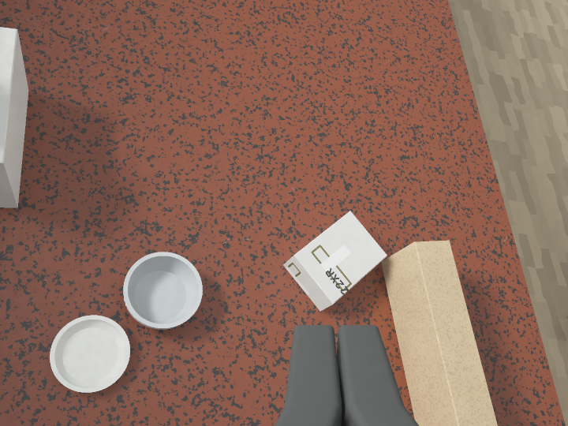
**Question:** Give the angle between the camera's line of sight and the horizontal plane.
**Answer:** Around 61°.

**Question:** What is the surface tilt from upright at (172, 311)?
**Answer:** Around 89°.

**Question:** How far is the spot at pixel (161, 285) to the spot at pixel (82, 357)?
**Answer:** Around 0.076 m.

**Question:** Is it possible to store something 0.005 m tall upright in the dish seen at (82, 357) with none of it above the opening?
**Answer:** Yep.

